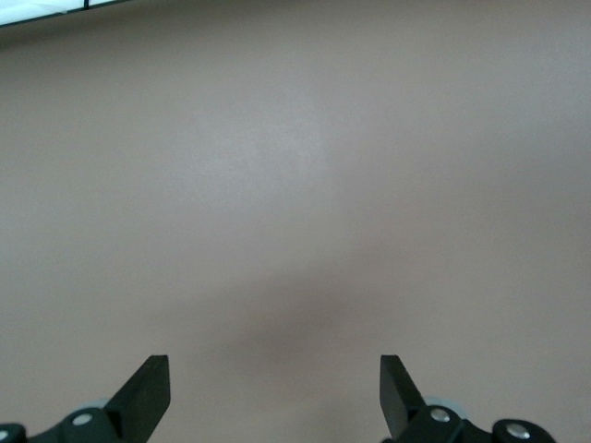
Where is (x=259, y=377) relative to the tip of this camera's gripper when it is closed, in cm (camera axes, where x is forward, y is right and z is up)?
(44.7, -5.7, -19.9)

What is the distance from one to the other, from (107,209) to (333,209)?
368 millimetres

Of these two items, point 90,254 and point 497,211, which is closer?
point 90,254

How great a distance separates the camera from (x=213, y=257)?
0.59 metres

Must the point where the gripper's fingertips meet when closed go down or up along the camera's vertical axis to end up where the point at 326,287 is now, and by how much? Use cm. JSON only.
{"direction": "down", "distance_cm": 4.3}

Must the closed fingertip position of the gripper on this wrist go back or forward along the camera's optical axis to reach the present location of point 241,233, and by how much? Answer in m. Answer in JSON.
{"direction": "forward", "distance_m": 0.428}

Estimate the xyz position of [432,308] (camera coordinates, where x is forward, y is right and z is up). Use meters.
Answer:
(0.626, 0.236, -0.146)

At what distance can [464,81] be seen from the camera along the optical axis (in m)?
0.60

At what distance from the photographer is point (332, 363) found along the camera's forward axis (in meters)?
0.62

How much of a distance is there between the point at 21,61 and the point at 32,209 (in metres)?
0.23

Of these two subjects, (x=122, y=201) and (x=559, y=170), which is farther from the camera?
(x=559, y=170)

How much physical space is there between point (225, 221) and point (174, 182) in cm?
10.4

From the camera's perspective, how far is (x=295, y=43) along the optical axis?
0.58 metres

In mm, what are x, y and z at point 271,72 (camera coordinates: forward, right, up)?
(578, -44, 248)

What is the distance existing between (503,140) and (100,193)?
0.68m

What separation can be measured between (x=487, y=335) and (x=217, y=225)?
1.684ft

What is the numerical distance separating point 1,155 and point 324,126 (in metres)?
0.51

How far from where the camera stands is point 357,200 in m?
0.60

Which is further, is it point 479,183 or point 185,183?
point 479,183

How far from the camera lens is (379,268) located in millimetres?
614

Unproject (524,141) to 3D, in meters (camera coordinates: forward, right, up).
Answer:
(0.619, 0.395, 0.146)

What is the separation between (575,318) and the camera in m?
0.65

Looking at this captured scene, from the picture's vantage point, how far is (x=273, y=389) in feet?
2.02

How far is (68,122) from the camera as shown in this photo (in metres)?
0.56

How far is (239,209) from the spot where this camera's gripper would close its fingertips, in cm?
44.3
